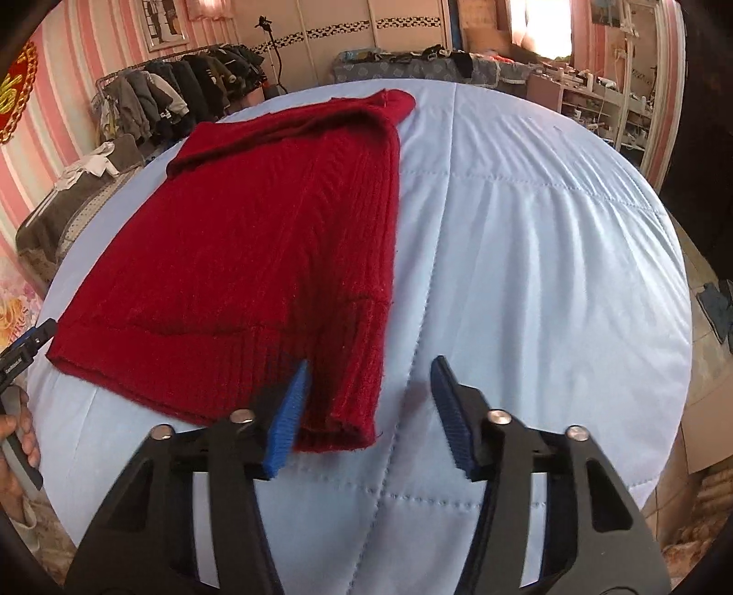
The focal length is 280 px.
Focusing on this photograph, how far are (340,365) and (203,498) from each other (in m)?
0.107

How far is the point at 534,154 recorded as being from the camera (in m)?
0.246

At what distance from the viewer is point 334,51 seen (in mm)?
2795

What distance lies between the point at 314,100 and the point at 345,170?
500 mm

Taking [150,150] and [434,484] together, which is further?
[150,150]

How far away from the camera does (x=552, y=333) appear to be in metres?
0.126

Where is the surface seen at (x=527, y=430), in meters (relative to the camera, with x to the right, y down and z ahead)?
(0.047, 0.040, 0.065)

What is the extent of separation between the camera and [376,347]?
0.341ft

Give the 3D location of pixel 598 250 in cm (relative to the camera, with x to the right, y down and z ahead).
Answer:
(17.0, -3.1, 15.4)

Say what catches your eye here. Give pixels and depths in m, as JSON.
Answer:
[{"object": "light blue quilted bedcover", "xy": [527, 256], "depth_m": 0.161}]

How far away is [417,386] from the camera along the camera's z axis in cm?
12.6

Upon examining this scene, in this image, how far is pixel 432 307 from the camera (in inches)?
5.96

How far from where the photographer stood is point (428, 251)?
0.177 meters

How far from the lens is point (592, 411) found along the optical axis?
0.313ft

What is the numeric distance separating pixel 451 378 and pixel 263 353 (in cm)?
9.0

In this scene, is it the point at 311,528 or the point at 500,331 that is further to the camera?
the point at 500,331

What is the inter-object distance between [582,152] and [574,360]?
1.015 ft

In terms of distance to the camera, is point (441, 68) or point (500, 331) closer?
point (500, 331)
